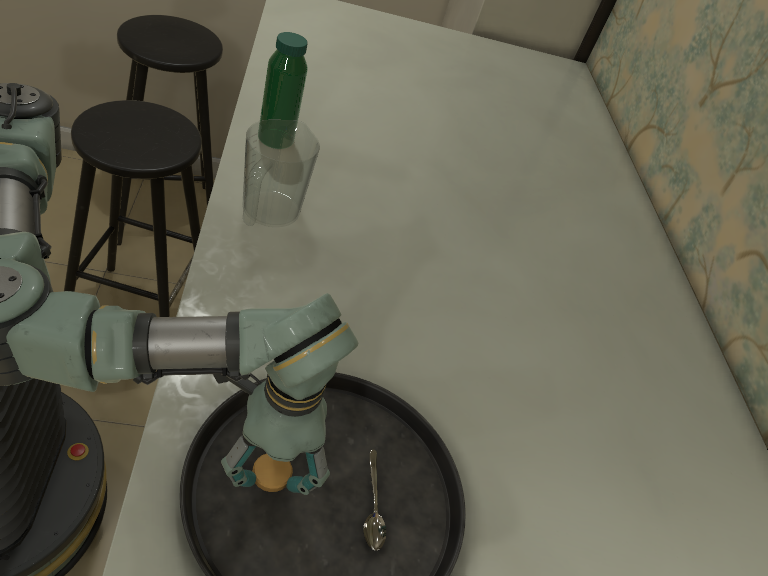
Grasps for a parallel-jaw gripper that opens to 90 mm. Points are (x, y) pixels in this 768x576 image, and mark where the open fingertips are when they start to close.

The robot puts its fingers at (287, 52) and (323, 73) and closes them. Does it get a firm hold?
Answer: No

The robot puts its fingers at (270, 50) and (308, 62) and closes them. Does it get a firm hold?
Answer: Yes

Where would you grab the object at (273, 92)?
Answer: [[269, 52], [310, 61]]

